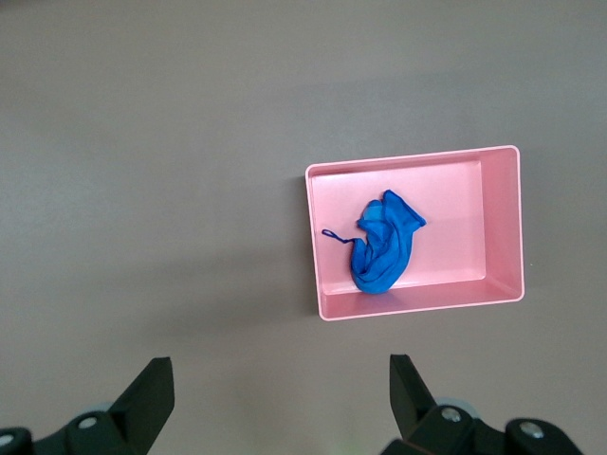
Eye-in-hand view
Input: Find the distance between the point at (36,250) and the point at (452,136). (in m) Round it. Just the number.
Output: 0.77
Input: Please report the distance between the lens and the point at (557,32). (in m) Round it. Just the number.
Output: 0.62
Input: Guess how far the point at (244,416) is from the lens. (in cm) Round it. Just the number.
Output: 70
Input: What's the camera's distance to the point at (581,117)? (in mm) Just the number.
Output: 635
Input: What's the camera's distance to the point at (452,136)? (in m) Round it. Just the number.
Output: 0.64
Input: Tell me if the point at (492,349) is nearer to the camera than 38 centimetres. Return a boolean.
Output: false
